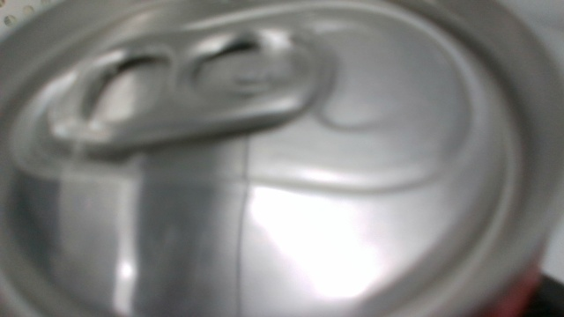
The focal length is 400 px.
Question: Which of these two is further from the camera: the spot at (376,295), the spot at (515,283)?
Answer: the spot at (376,295)

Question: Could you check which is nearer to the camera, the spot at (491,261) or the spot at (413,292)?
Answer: the spot at (491,261)

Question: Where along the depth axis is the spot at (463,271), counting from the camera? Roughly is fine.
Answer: 0.11 meters

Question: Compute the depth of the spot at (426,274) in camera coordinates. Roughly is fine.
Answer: 0.19 meters

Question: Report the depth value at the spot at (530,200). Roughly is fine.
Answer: 0.21 meters

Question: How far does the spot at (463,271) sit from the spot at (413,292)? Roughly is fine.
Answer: 0.08 meters

